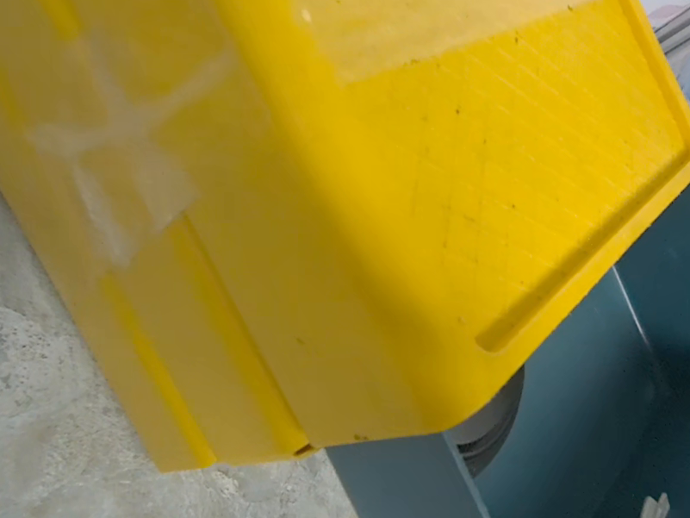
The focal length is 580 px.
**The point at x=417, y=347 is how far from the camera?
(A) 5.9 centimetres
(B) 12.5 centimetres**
(B)

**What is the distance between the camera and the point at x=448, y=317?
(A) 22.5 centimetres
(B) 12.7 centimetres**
(B)

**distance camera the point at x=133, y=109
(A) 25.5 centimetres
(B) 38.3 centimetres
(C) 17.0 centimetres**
(C)

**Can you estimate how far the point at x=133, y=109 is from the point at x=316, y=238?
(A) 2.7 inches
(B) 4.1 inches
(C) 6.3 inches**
(A)

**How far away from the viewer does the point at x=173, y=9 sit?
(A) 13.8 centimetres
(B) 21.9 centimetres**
(A)

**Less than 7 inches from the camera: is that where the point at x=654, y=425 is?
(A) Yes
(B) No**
(B)

